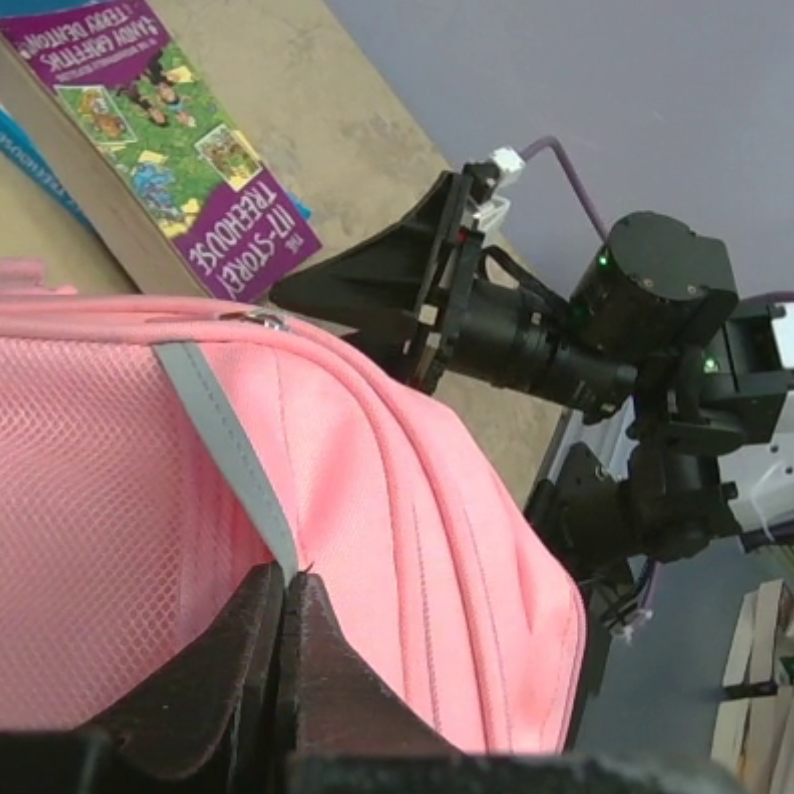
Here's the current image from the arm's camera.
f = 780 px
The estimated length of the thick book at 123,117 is one hundred ninety-eight millimetres.
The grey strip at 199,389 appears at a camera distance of one hundred sixty-nine millimetres.
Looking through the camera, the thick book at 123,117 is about four hundred fifty millimetres away.
